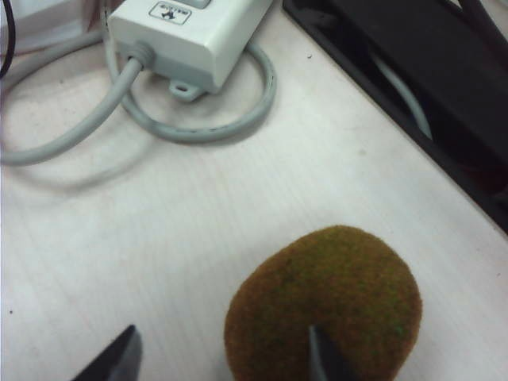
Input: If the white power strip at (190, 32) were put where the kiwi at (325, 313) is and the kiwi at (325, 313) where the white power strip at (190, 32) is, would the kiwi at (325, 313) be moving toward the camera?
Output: no
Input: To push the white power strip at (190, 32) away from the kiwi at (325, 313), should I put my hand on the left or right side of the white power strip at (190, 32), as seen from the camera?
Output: right
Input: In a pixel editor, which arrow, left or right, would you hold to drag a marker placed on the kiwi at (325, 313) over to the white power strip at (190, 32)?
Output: left
